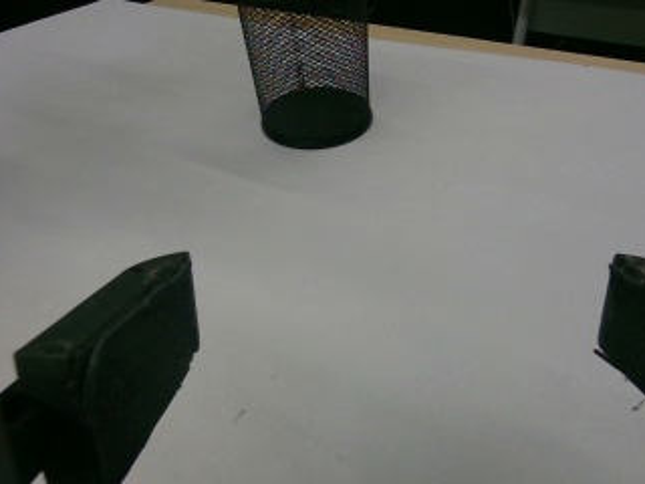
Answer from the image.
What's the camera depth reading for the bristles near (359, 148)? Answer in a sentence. No bristles in view, so I can't say.
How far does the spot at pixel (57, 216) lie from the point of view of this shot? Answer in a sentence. From the lens, the spot at pixel (57, 216) is about 274 mm away.
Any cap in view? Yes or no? no
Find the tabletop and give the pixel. (436, 232)
